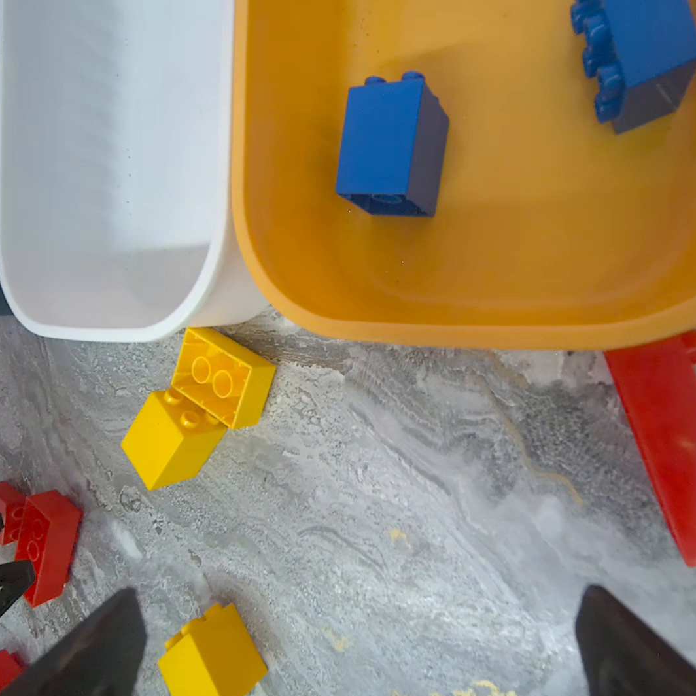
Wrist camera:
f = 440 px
Moving sideways, through which edge could the small yellow lego @ <210, 661> leave the frame after the shorter trip: right or left? Left.
When the gripper slides sideways to push the yellow brick @ <171, 440>, which side of the gripper leads, left or right, from the camera's view? Left.
Suppose a toy car drives from the small yellow lego @ <210, 661> straight to the photo's right side. Does it have to cross the middle of the photo? Yes.
In a horizontally flipped copy of this image, which side of the blue lego @ <394, 118> would the yellow brick @ <171, 440> be on, left or right? Right.
Of the two upright gridlines in a rule-of-thirds overlay, which one, right or left, is closer to the yellow-orange tub @ <594, 238>? Right.
